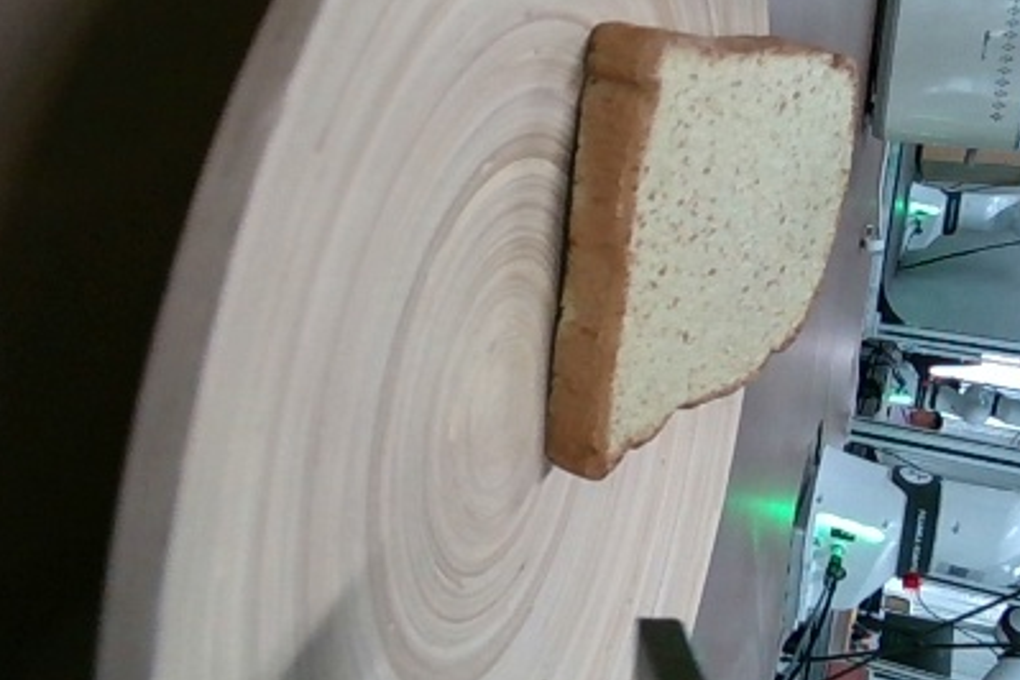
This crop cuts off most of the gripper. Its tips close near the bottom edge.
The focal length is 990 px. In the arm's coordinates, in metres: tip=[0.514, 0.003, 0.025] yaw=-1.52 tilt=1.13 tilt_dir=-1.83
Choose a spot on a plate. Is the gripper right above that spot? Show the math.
Plate: pixel (425, 504)
Spot straight below the gripper: (340, 630)
Error right in the image ≈ 0.037 m
Error up in the image ≈ 0.001 m
Image right, in the arm's axes = (cos(yaw), sin(yaw)) = (cos(-1.52), sin(-1.52)) = (0.051, -0.999)
Image up, in the arm's axes = (-sin(yaw), cos(yaw)) = (0.999, 0.051)
Move = error right * image right + error up * image up = 0.037 * (0.051, -0.999) + 0.001 * (0.999, 0.051) = (0.003, -0.037) m
Target = tip + move = (0.514, 0.003) + (0.003, -0.037) = (0.517, -0.034) m
Distance to move = sqrt(0.003^2 + (-0.037)^2) = 0.037 m
Lined up (within 0.02 m)? 0.037 >= 0.02, so no
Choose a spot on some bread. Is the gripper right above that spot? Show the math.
Bread: pixel (717, 246)
Spot straight below the gripper: (340, 630)
Error right in the image ≈ 0.152 m
Error up in the image ≈ 0.024 m
Image right, in the arm's axes = (cos(yaw), sin(yaw)) = (cos(-1.52), sin(-1.52)) = (0.051, -0.999)
Image up, in the arm's axes = (-sin(yaw), cos(yaw)) = (0.999, 0.051)
Move = error right * image right + error up * image up = 0.152 * (0.051, -0.999) + 0.024 * (0.999, 0.051) = (0.032, -0.151) m
Target = tip + move = (0.514, 0.003) + (0.032, -0.151) = (0.546, -0.148) m
Distance to move = sqrt(0.032^2 + (-0.151)^2) = 0.154 m
Lined up (within 0.02 m)? 0.154 >= 0.02, so no
